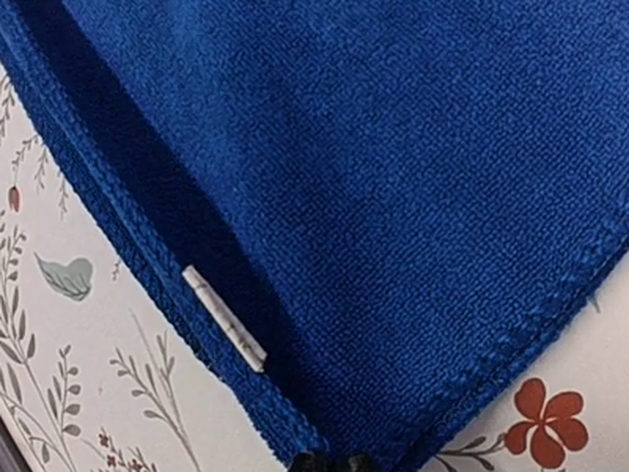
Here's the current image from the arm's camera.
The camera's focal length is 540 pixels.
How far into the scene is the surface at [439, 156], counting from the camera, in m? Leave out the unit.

0.105

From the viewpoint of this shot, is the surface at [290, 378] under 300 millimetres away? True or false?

true

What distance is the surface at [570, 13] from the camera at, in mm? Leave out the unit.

92

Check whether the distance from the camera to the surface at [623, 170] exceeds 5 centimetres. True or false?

true

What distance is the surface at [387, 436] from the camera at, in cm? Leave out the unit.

11.0

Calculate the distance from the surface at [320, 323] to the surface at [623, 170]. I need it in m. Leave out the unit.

0.070

